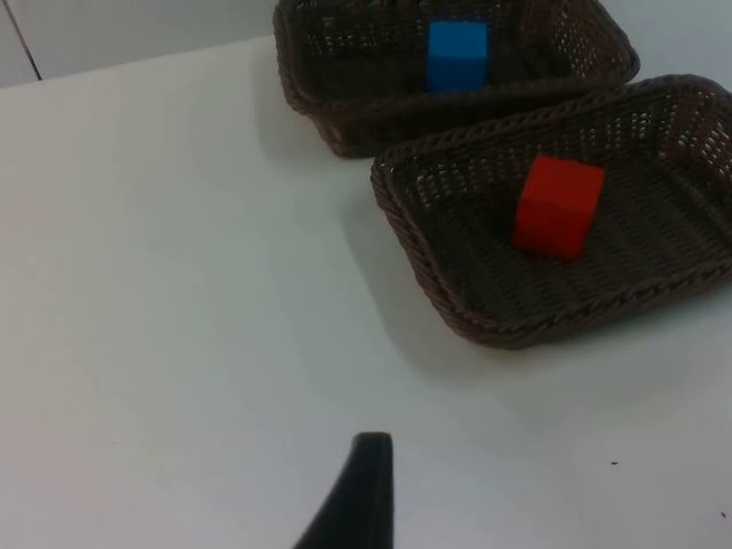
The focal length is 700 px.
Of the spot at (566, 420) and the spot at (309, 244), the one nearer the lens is the spot at (566, 420).
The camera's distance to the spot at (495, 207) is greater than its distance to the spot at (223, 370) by 0.075 m.
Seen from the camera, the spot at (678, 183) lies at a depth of 0.560 m.
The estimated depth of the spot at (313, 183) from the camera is 0.595 m.
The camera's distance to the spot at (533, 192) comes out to 0.485 m.
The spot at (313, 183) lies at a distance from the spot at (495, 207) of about 0.155 m.
